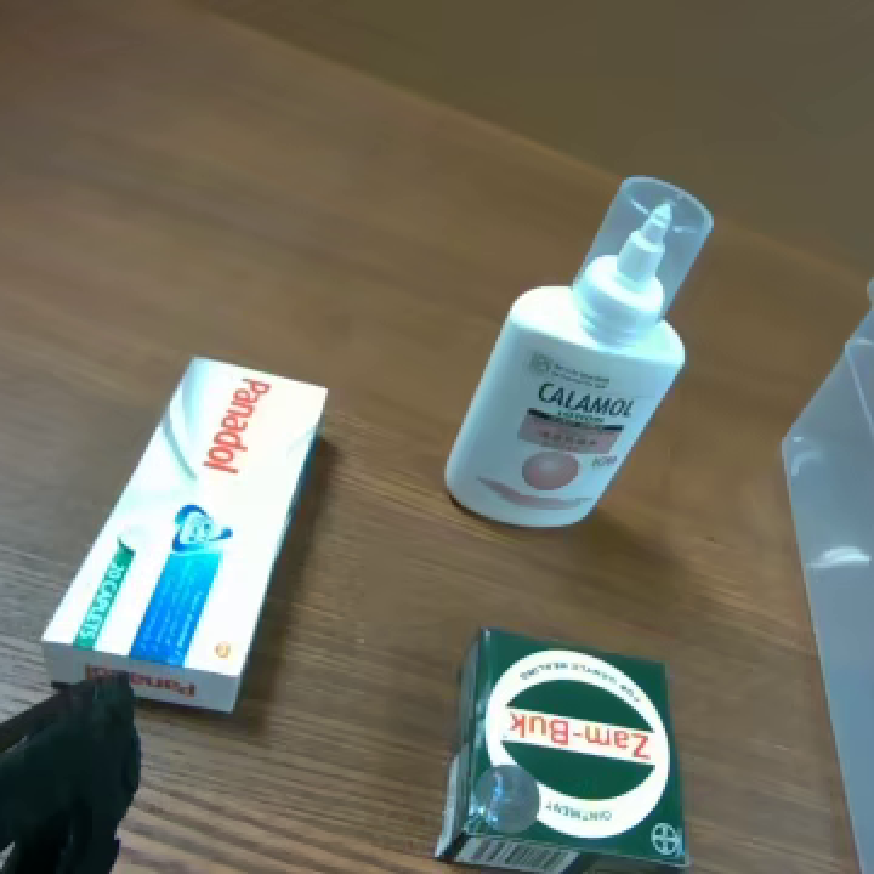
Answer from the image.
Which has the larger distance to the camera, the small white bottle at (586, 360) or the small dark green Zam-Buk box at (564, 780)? the small white bottle
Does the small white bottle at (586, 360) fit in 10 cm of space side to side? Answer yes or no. yes
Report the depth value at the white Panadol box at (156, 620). 21.3 cm
